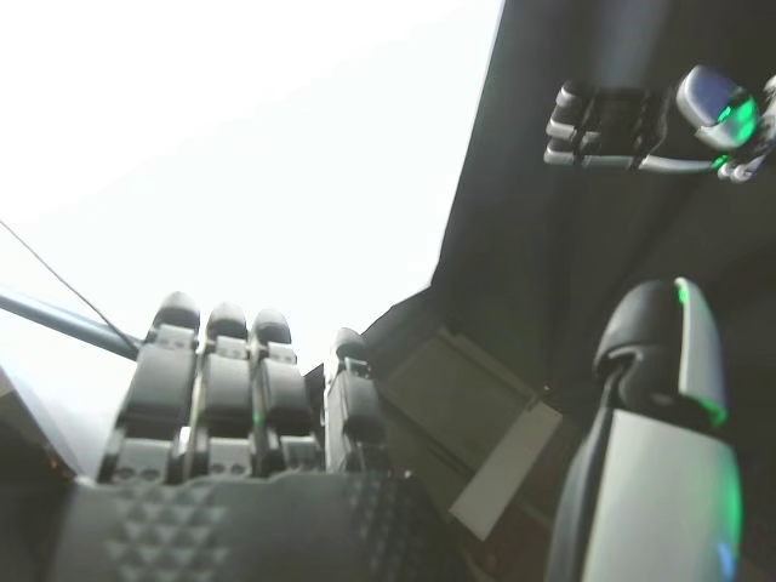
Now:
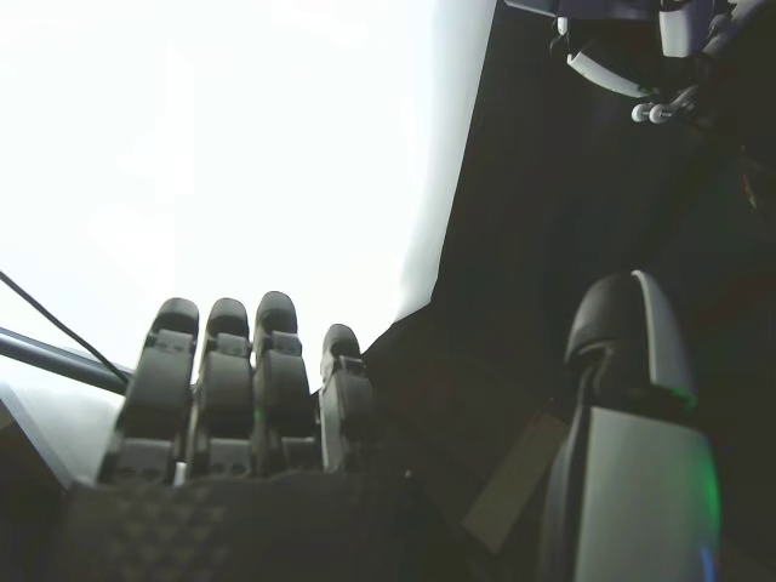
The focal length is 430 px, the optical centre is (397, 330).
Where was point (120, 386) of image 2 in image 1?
[127, 352]
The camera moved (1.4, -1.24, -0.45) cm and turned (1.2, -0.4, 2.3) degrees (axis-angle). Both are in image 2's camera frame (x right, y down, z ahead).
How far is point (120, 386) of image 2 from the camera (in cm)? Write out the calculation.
Match in image 1: (127, 352)
Lens distortion: too large to triangulate
Depth ≈ 35.1 cm
